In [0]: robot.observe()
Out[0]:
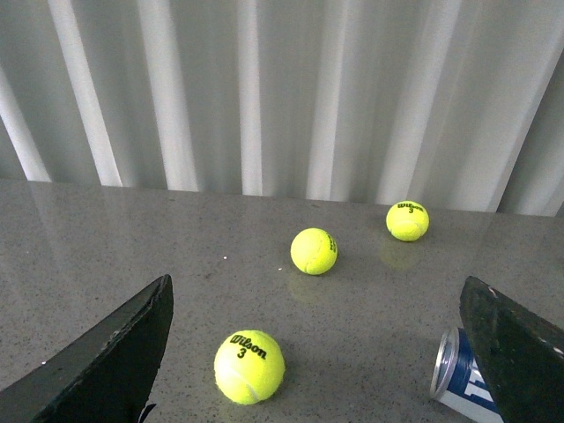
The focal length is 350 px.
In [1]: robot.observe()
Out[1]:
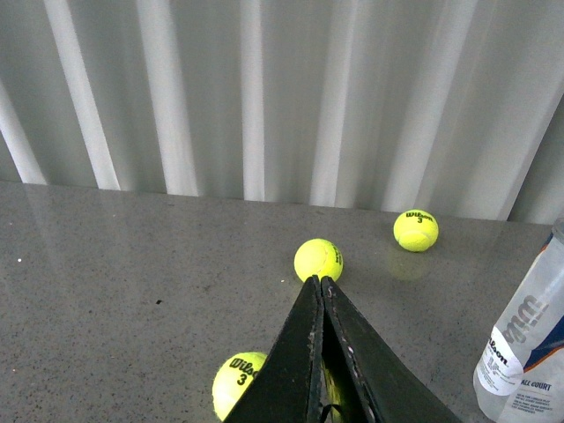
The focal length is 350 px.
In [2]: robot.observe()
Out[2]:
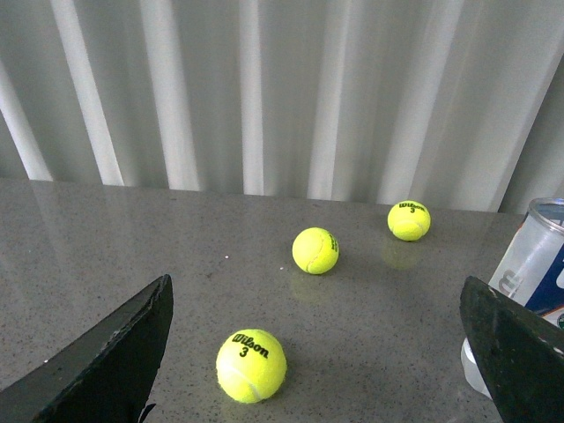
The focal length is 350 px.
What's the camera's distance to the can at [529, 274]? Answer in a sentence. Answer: The depth is 29.7 centimetres.
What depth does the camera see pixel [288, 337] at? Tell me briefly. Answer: Somewhere near 42.2 centimetres.
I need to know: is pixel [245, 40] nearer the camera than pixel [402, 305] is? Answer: Nope.
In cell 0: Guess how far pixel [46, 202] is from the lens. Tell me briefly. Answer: 66.5 centimetres.
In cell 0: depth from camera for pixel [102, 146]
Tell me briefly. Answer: 68.0 centimetres or so.
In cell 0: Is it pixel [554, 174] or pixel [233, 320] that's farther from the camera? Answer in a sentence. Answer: That's pixel [554, 174].
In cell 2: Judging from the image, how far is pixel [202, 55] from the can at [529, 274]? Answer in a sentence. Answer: It's about 56.5 centimetres.
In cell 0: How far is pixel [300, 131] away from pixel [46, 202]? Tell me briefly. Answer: Around 50.3 centimetres.
